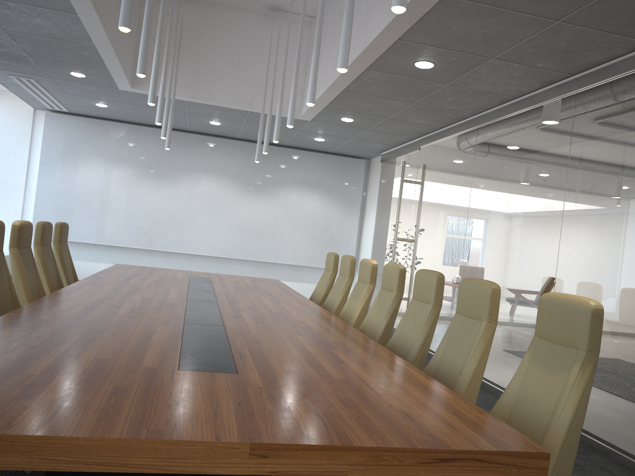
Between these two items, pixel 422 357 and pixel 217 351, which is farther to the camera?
pixel 422 357

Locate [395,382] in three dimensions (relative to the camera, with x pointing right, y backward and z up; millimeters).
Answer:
(378, -2648, -697)

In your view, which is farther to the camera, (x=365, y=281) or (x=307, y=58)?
(x=307, y=58)

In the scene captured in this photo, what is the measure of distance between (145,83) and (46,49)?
168 centimetres

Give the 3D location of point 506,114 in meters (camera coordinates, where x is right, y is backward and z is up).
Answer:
(2.34, -6.79, 1.52)

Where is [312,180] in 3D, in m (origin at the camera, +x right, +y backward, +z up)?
(-0.11, -11.94, 1.25)

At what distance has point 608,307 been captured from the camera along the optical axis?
4837 mm

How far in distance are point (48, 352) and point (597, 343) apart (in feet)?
8.43

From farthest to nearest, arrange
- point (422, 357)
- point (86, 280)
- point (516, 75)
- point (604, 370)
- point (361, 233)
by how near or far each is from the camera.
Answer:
point (361, 233) → point (516, 75) → point (86, 280) → point (604, 370) → point (422, 357)

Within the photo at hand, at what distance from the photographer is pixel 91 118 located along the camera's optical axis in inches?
439

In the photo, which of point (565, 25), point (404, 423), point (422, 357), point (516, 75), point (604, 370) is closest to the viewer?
point (404, 423)

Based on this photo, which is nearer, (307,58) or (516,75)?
(516,75)

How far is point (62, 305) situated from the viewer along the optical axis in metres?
3.75

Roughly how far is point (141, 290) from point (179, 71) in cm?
458

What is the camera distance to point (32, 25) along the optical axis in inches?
235

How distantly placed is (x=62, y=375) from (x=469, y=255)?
19.8 ft

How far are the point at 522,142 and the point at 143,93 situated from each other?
5.58m

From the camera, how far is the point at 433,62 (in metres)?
5.69

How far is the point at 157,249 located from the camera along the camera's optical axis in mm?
11271

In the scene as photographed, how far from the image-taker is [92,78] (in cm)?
796

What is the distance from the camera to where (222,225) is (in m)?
11.6

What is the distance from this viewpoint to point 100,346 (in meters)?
2.68

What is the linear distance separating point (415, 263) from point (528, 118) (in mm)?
3368
